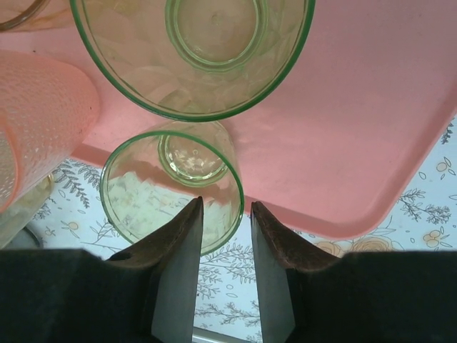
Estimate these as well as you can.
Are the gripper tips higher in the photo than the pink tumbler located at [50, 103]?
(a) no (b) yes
(a)

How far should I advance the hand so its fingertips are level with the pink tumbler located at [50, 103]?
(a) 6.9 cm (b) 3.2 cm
(b)

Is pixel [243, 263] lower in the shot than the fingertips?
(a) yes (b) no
(a)

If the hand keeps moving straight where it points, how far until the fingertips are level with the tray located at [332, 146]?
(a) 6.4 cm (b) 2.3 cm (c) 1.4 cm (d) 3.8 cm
(a)

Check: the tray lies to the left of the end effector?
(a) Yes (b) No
(b)

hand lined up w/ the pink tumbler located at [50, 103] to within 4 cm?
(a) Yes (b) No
(b)

